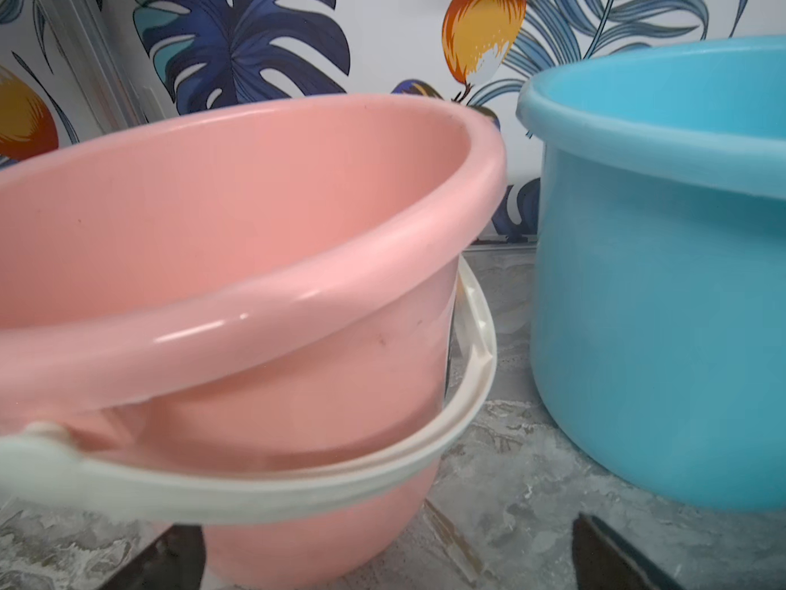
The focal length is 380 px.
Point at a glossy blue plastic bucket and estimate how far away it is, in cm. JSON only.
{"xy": [738, 326], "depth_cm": 13.0}
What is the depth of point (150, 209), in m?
0.195
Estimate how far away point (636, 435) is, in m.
0.180
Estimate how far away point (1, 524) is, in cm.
20.2
